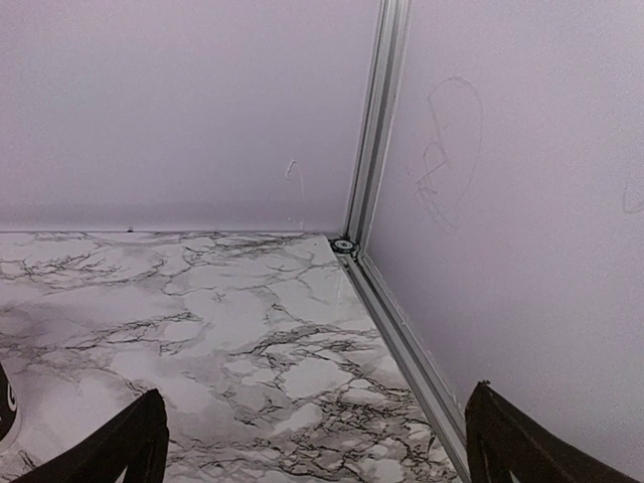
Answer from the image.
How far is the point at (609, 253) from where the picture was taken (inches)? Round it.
The point at (609, 253) sits about 6 inches away.

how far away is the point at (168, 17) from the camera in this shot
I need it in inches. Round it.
The depth is 14 inches.

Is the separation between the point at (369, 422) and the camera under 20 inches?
Yes

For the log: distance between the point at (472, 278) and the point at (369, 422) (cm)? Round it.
Around 16 centimetres.

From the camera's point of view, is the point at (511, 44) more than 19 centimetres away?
Yes

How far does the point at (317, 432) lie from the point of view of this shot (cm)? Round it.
Roughly 22 centimetres.

